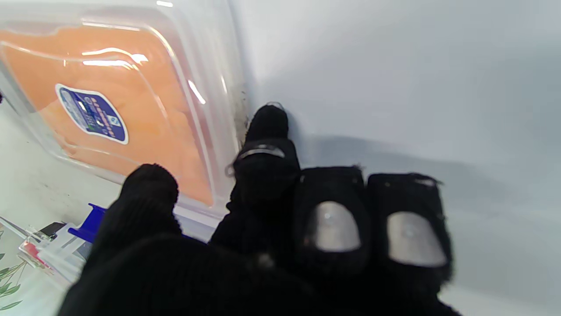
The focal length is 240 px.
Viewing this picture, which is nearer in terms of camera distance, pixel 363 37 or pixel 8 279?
pixel 363 37

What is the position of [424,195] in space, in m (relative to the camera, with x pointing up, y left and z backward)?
(-0.011, -0.040, -0.066)

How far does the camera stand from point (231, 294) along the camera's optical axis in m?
0.05

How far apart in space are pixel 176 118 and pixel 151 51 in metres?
0.04

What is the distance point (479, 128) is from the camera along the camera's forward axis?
87mm

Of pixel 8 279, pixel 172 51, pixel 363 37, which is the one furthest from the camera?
pixel 8 279

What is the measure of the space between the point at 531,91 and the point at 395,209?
6.3cm

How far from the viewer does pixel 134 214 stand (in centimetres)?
7.0

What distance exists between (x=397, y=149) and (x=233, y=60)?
0.08 metres

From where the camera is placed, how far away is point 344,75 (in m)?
0.09

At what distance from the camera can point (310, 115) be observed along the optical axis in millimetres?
109

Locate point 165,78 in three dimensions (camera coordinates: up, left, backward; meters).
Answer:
(0.043, 0.064, -0.131)

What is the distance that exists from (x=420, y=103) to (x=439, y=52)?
18 mm

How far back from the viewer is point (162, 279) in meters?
0.05

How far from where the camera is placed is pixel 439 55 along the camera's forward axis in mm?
80

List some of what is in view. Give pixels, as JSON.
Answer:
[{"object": "lid", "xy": [132, 101]}]

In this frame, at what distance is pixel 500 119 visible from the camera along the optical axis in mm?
84

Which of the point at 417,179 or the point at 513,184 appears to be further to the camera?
the point at 513,184
